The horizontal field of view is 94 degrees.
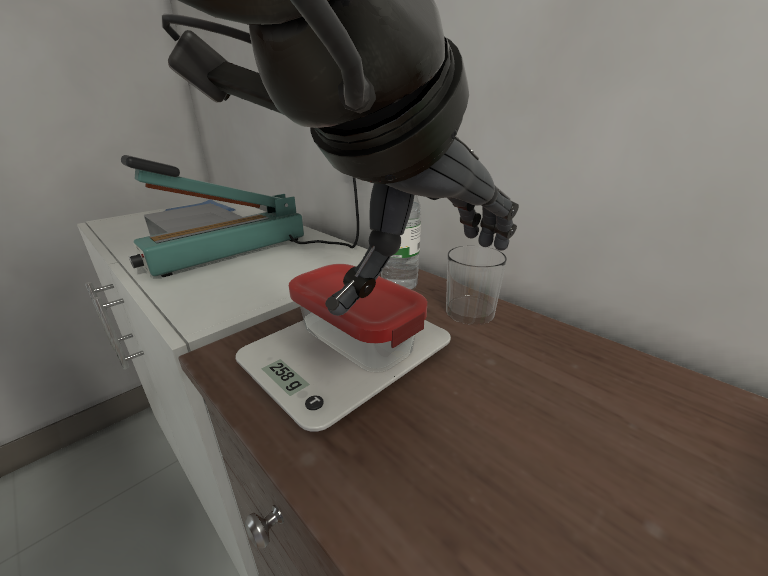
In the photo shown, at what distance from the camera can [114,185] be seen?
3.755ft

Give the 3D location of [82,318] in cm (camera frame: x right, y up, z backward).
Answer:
(-101.0, -10.2, -119.7)

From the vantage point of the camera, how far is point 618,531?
0.852 feet

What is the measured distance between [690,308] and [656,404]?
0.127 m

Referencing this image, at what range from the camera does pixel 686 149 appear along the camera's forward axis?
0.370 metres

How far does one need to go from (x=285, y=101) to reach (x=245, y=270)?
610 millimetres

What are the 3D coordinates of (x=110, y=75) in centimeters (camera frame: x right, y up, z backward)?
(-80.8, 62.7, -105.6)

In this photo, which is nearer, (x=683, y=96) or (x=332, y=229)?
(x=683, y=96)

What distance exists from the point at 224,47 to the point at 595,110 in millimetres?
967

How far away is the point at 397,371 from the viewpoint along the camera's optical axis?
0.391 metres

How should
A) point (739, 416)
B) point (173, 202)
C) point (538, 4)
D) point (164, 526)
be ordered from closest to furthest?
point (739, 416), point (538, 4), point (164, 526), point (173, 202)

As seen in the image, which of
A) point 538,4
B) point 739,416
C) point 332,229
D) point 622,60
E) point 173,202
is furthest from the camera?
point 173,202

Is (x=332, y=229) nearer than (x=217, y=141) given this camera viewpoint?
Yes

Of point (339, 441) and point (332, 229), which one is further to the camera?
point (332, 229)

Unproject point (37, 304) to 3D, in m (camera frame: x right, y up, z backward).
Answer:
(-1.071, -0.051, -1.105)

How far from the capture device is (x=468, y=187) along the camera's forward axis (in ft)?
0.590

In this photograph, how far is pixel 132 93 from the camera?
3.621ft

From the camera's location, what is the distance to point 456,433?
338 millimetres

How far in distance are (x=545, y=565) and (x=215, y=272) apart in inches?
25.35

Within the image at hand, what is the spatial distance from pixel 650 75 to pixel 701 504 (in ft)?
1.314

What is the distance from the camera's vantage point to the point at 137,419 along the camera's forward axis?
4.550 feet

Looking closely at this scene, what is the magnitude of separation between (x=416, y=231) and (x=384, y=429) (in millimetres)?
313

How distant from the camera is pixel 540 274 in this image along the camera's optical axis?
1.728 ft
